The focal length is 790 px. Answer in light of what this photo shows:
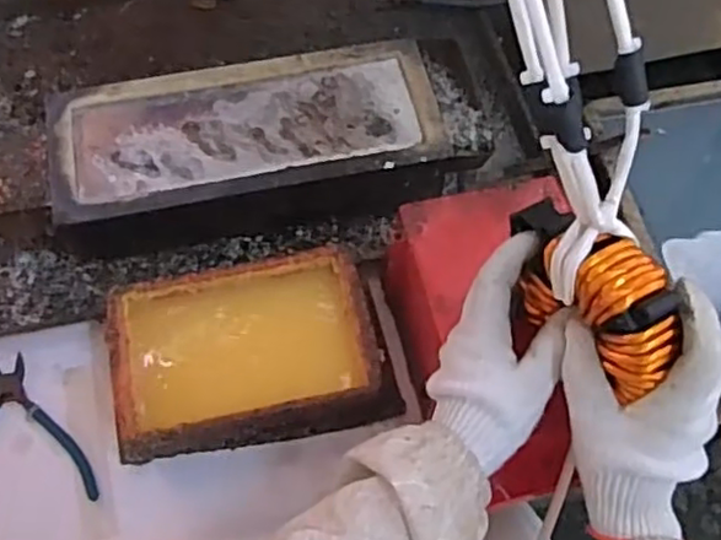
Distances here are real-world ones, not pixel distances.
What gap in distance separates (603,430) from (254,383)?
11.03 inches

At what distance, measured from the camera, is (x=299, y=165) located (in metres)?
0.678

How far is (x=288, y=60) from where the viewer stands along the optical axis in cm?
73.1

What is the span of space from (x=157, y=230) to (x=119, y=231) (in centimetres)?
3.4

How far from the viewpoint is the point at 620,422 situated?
460mm

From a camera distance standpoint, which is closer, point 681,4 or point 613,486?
point 613,486

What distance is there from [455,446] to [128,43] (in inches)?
22.97

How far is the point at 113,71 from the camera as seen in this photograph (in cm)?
81.5

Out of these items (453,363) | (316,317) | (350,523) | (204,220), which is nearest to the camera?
(350,523)

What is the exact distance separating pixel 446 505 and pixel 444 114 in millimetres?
368

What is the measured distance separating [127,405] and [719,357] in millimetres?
411

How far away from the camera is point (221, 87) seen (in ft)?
2.346

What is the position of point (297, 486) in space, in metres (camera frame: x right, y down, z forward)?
(-0.051, 0.175, 0.641)

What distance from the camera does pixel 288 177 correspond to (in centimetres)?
67.5

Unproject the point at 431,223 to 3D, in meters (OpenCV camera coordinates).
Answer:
(0.056, -0.036, 0.617)

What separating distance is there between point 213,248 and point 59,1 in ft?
1.188

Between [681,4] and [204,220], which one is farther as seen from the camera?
[681,4]

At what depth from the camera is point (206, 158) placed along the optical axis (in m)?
0.676

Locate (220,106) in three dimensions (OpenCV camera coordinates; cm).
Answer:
(-12.5, -14.7, 70.4)

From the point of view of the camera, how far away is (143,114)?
69.7 cm

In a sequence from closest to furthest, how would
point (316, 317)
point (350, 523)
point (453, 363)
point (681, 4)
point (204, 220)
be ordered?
point (350, 523), point (453, 363), point (316, 317), point (204, 220), point (681, 4)

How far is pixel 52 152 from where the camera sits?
0.675 meters

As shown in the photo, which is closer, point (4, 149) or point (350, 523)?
point (350, 523)
